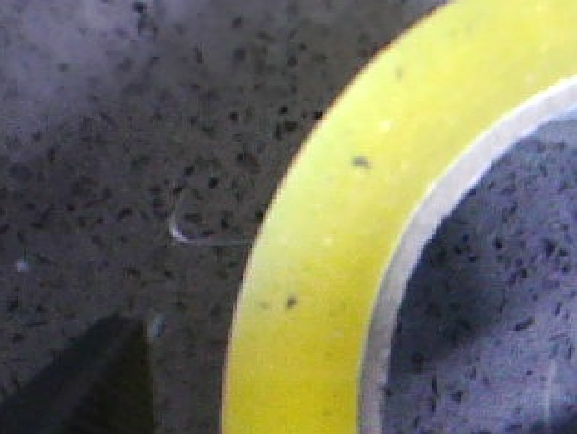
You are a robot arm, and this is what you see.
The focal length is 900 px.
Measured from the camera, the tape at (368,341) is 4.0 inches away.
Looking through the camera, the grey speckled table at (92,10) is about 6.0 inches away.
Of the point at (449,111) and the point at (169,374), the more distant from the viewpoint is the point at (169,374).
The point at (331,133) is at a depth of 4.0 inches.
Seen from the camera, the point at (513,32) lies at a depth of 3.9 inches.
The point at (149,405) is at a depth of 4.6 inches.
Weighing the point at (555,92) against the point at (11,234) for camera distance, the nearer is the point at (555,92).
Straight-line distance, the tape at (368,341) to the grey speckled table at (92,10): 3.2 inches.
